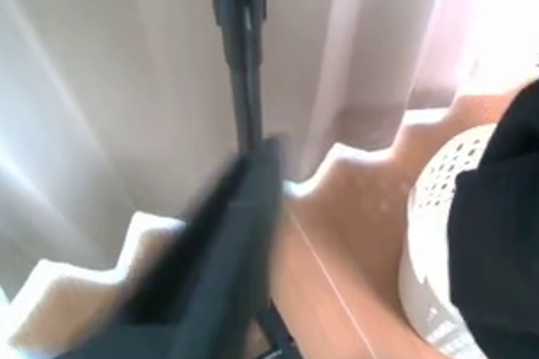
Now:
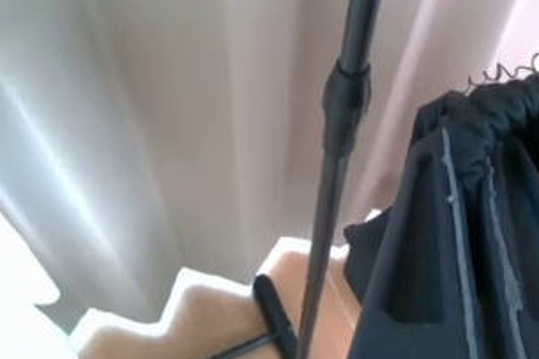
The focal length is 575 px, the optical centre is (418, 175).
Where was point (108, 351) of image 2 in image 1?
[65, 301]
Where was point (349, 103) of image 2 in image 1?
[237, 0]
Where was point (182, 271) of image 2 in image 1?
[136, 215]
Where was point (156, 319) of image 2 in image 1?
[111, 265]
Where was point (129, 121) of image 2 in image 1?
[35, 53]
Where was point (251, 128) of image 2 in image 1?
[178, 56]
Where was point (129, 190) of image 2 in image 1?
[52, 130]
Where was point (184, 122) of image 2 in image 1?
[100, 53]
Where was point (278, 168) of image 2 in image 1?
[218, 101]
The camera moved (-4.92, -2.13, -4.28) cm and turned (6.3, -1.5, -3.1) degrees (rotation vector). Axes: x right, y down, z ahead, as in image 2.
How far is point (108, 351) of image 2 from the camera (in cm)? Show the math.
In image 1: (65, 301)
Lens distortion: small
Without the rotation = (65, 301) rotated by (-6.3, 1.5, 3.1) degrees = (68, 347)
Parallax in x = 68 - 108 = -40 px
Pixels from centre = 68 - 418 = -350 px
Depth = (focal length * move right - pixels from centre * move ahead) / parallax = (575 * (-4.92) - (-350) * (-4.28)) / (-40) = (-2829 - 1498) / (-40) = -4327 / (-40) = 108.2 cm
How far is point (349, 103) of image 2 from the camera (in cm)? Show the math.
In image 1: (237, 0)
Lens distortion: small
Without the rotation = (237, 0) rotated by (-6.3, 1.5, 3.1) degrees = (266, 59)
Parallax in x = 266 - 349 = -83 px
Pixels from centre = 266 - 418 = -152 px
Depth = (focal length * move right - pixels from centre * move ahead) / parallax = (575 * (-4.92) - (-152) * (-4.28)) / (-83) = (-2829 - 650.56) / (-83) = -3479.56 / (-83) = 41.9 cm
